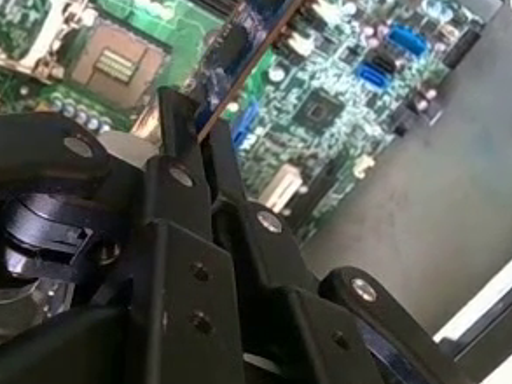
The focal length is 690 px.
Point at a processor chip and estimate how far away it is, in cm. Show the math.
Location: (119, 63)
Endpoints: (102, 98), (134, 34)
Span in the image = √((134 - 102)² + (98 - 34)²) = 72 px
Actual span ≈ 4.0 cm
Depth = focal length × actual span / span in the image = 690 × 4.0 / 72 = 38.3 cm
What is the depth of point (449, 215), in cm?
32.7
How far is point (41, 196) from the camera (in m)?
0.106
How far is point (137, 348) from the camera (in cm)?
7.8
